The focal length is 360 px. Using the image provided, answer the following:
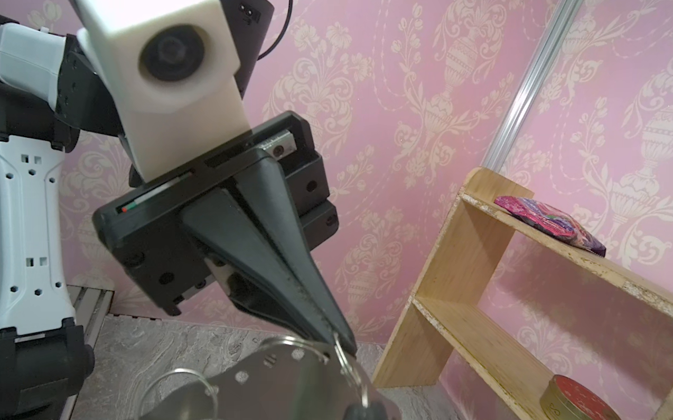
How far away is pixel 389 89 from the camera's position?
763 millimetres

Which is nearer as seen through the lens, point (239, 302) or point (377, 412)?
point (377, 412)

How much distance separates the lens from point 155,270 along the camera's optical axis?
6.21 inches

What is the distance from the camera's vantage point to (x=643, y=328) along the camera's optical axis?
1.776 ft

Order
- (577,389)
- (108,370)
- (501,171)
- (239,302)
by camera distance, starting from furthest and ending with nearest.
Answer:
(501,171), (108,370), (577,389), (239,302)

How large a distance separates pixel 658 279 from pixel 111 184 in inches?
37.10

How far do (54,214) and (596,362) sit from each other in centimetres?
82.5

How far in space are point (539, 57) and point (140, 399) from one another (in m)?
1.03

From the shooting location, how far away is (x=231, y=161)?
0.16 metres

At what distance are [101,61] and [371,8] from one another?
693mm

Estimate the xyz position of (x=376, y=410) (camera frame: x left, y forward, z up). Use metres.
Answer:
(-0.010, 0.087, -0.047)

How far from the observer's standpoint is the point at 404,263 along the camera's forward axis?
0.93m

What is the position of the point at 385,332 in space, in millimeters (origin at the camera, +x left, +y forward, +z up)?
(-145, 990, -325)

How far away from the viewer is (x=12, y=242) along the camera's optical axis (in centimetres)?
38.2

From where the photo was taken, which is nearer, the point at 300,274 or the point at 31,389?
the point at 300,274

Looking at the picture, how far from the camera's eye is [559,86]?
79.7 centimetres

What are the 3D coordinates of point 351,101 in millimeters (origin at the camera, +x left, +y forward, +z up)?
(-36, 746, 211)

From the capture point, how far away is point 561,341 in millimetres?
649

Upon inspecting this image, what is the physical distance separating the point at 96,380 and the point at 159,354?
0.10 metres

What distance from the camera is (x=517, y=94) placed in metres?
0.86

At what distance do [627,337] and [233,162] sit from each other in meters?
0.70

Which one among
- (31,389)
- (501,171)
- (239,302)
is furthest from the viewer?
(501,171)

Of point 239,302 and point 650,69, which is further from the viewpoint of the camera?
point 650,69
